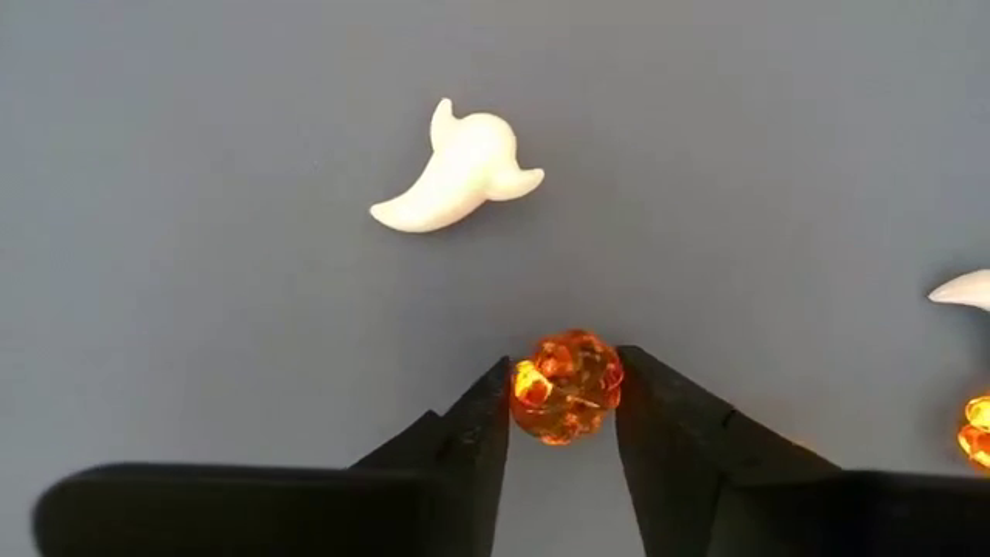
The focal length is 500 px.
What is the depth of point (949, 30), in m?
0.106
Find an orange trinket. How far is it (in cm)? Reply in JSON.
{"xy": [565, 386], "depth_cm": 9.2}
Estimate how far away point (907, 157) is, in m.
0.108
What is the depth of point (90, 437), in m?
0.108
